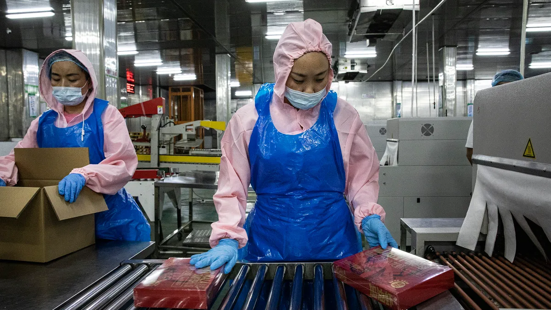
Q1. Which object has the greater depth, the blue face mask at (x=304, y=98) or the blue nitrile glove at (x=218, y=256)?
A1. The blue face mask is deeper.

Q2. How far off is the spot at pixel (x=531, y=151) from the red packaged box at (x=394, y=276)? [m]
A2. That's roughly 0.635 m.

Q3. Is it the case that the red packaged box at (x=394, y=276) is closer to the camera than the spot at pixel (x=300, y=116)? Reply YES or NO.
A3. YES

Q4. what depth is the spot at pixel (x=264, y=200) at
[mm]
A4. 1655 mm.

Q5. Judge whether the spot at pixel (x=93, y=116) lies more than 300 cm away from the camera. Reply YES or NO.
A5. NO

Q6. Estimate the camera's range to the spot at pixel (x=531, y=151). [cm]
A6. Somewhere near 137.5 cm.

